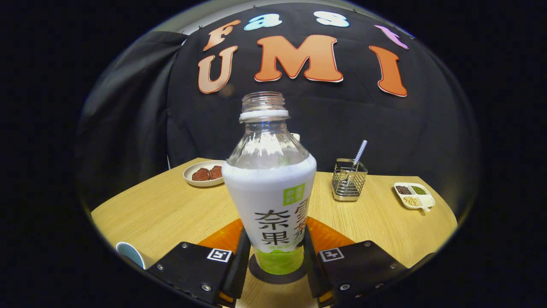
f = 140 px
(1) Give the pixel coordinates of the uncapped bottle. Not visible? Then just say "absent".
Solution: column 271, row 201
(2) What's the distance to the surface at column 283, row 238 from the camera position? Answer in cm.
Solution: 8.6 centimeters
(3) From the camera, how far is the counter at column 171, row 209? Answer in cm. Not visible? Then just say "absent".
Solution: 25.8 centimeters
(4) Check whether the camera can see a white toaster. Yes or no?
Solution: no
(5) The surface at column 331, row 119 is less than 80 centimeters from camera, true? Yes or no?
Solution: yes
